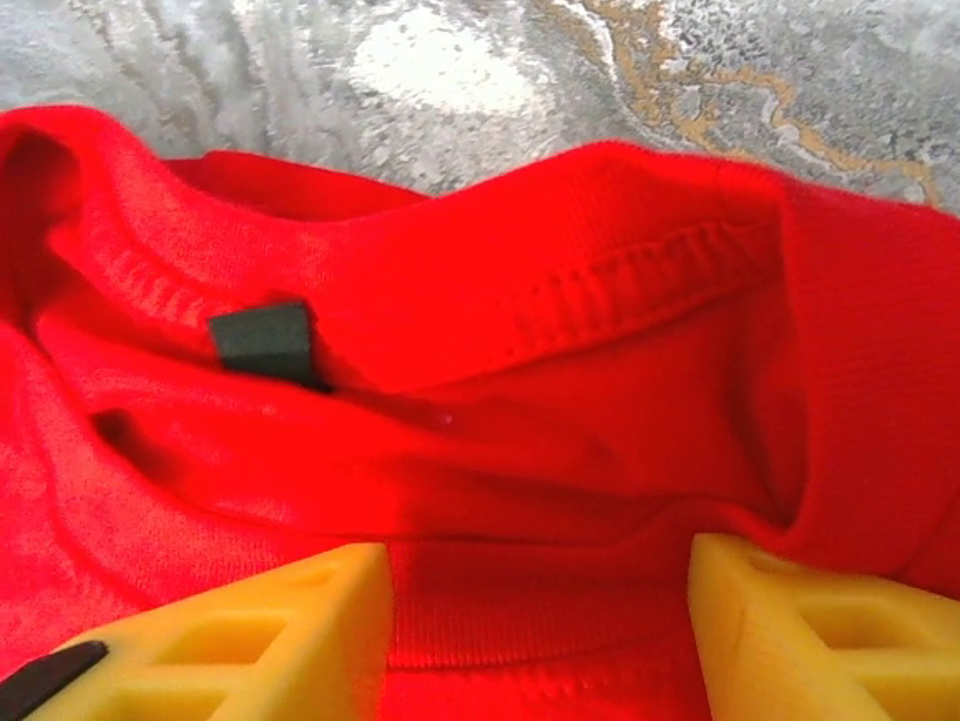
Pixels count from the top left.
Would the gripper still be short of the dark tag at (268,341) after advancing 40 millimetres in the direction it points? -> no
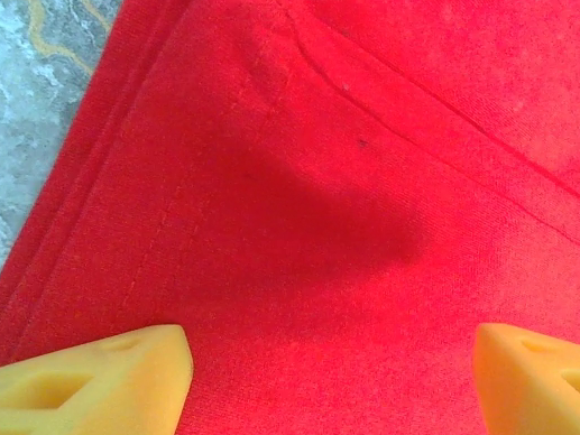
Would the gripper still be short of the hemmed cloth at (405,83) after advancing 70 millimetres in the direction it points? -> no
